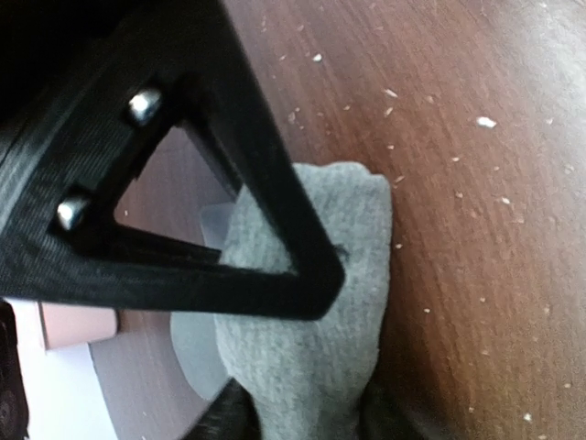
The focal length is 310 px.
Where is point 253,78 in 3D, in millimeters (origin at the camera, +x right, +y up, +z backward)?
(-9, 30, -55)

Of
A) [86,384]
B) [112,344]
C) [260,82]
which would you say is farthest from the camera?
[86,384]

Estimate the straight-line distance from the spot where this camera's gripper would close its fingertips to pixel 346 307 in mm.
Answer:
36

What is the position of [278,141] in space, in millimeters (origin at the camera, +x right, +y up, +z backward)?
(-5, 19, -64)

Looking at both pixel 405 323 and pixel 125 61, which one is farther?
pixel 405 323

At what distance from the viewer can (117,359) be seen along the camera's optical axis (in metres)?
0.285

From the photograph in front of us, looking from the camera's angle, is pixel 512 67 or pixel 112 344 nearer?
pixel 512 67

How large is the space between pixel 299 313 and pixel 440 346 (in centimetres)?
4.8

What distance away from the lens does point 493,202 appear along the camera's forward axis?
76 millimetres

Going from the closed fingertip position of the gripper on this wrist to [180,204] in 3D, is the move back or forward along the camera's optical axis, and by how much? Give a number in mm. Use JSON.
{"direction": "forward", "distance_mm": 85}

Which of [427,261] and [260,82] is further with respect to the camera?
[260,82]

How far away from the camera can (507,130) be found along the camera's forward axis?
72mm

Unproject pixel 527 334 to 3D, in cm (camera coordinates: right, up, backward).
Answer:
(6.5, -3.0, -6.8)

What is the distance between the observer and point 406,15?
0.293 feet

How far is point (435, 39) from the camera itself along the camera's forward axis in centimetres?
8.4

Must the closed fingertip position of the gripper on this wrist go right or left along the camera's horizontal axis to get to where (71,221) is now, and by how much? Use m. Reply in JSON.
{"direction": "left", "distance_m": 0.038}

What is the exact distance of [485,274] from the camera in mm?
78

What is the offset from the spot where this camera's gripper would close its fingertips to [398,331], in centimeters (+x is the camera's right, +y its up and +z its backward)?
(3.1, 1.9, -0.1)

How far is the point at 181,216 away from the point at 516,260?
0.170 m

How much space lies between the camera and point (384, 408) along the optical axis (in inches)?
2.72

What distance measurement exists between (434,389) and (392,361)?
1.8cm

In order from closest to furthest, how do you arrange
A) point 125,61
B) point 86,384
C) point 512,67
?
point 125,61 → point 512,67 → point 86,384

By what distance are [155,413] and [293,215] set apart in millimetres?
268

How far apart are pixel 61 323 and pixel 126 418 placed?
0.576 ft

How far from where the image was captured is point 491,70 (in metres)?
0.073

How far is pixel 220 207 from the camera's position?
14.2 cm

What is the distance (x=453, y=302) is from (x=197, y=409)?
0.178 meters
